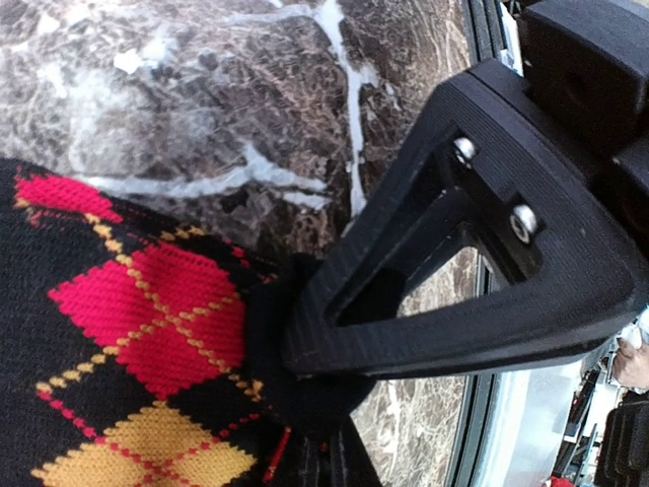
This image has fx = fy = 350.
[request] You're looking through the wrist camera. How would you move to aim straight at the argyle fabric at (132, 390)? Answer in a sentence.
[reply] Translate 4.0 centimetres to the left and 3.2 centimetres up.
